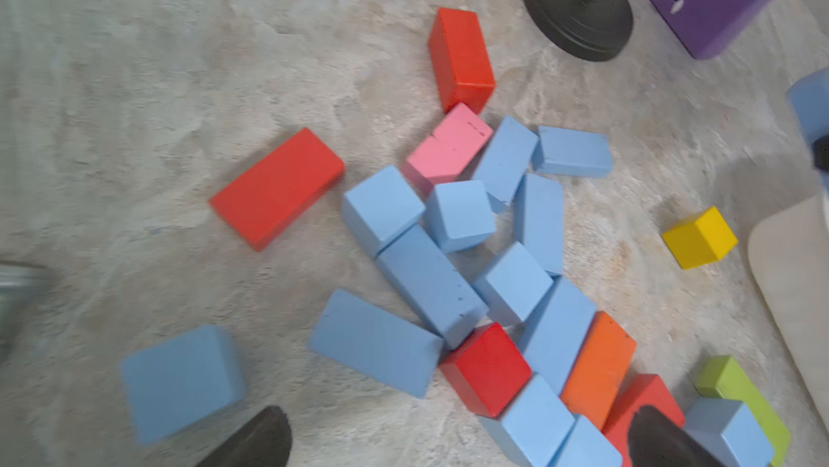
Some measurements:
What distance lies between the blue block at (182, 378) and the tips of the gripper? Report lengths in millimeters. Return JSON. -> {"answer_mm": 104}
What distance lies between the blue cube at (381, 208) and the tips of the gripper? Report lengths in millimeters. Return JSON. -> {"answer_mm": 101}
